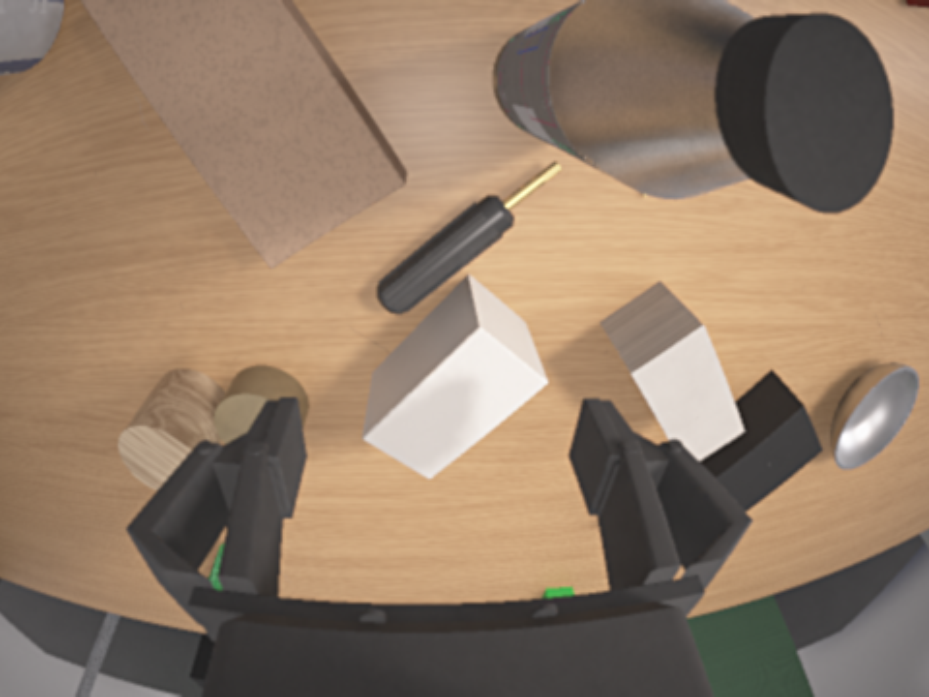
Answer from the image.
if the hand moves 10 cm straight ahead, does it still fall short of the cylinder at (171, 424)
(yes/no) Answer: No
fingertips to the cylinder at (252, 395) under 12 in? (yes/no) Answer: Yes
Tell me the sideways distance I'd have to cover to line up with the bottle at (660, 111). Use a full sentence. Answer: Centering the tool tip on the bottle at (660, 111) calls for a sideways translation of 3.5 cm to the right.
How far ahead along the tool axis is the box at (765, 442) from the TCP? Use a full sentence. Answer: The approach depth from the fingertips to the box at (765, 442) is about 6.4 cm.
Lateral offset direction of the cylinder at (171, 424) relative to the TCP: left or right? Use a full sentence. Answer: From the hand's current position, the cylinder at (171, 424) is to the left.
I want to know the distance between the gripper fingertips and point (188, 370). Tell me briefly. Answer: Straight-line range from the fingertips to point (188, 370): 19.2 cm.
